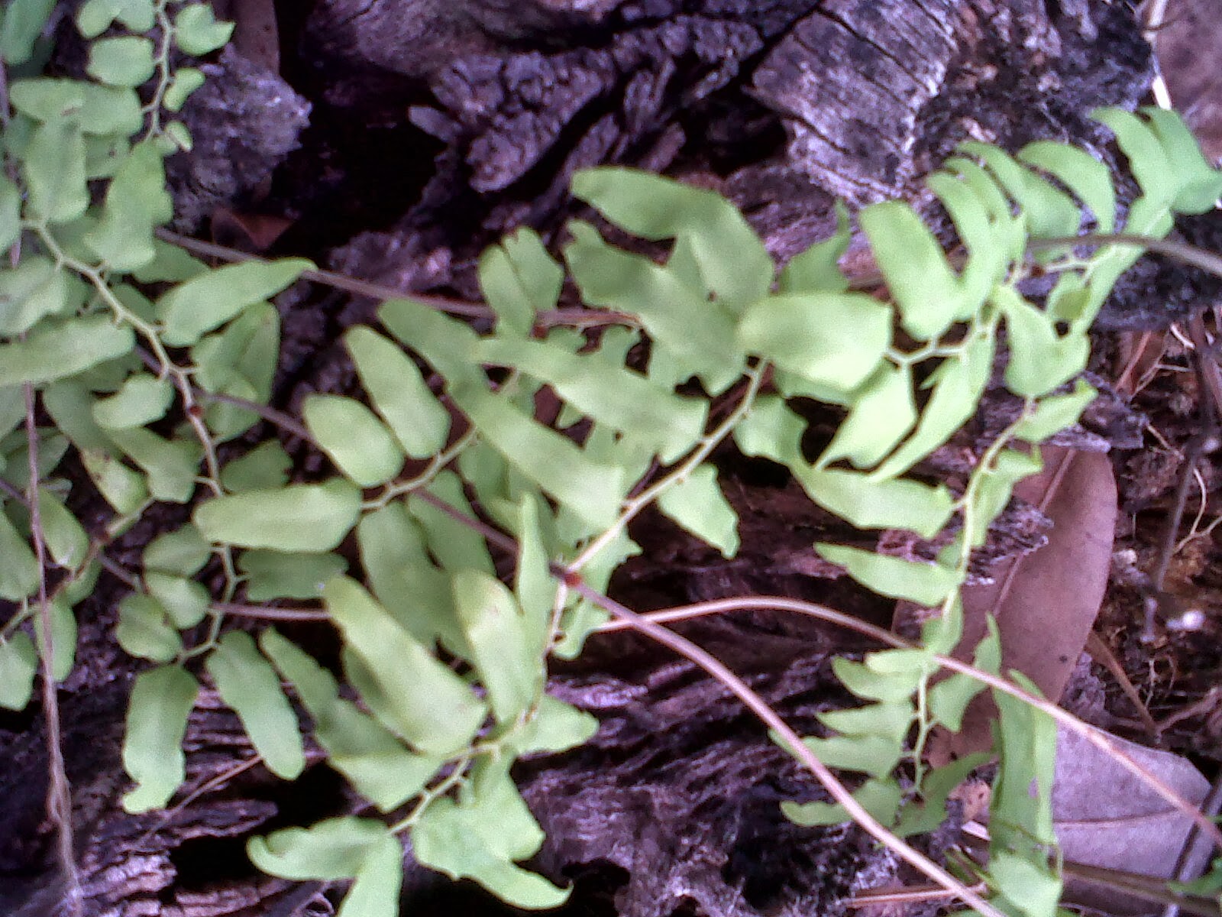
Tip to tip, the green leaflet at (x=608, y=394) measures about 3 centimeters.
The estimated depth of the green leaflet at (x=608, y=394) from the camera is 15 centimeters.
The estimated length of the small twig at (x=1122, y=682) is 2 centimeters.
